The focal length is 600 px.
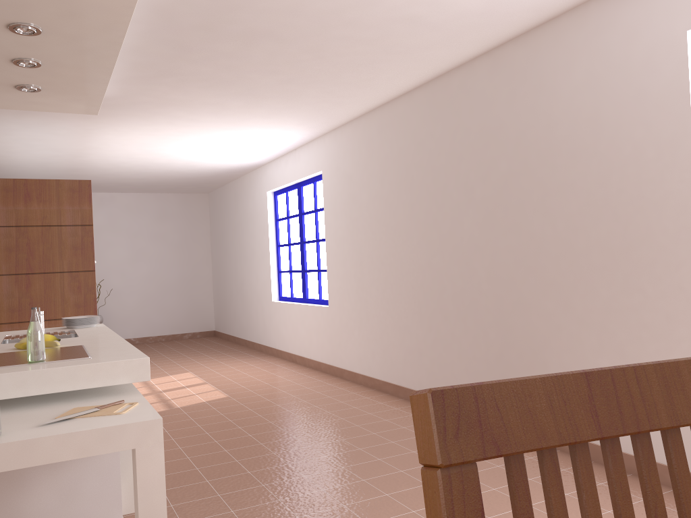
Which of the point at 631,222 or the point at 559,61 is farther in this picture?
the point at 559,61

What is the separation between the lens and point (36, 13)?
271cm

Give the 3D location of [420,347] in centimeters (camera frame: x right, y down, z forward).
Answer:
(60, 71, 477)

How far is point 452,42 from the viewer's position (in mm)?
3720

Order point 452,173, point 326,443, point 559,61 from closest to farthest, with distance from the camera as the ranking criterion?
1. point 559,61
2. point 326,443
3. point 452,173

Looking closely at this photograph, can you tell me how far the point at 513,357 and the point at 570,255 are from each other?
81 centimetres

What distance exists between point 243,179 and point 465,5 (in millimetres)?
5859

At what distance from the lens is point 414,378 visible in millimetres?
4868

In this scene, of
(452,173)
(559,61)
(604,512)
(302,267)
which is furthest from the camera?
(302,267)

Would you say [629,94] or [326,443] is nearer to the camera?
[629,94]

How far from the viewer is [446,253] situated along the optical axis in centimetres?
442

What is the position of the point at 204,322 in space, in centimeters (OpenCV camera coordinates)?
(-244, 111, 1039)

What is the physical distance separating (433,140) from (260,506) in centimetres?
285

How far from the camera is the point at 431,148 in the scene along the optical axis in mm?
4533

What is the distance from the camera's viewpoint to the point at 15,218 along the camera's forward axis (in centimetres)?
498

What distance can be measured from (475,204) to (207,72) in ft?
6.67

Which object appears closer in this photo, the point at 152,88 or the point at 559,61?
the point at 559,61

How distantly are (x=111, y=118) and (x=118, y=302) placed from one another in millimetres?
5290

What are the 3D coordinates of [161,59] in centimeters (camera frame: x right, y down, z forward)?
(-116, -126, 378)

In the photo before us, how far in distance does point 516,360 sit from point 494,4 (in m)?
2.12

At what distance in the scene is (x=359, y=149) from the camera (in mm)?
5543

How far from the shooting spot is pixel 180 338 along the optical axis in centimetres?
1018

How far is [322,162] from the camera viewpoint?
6.26 m
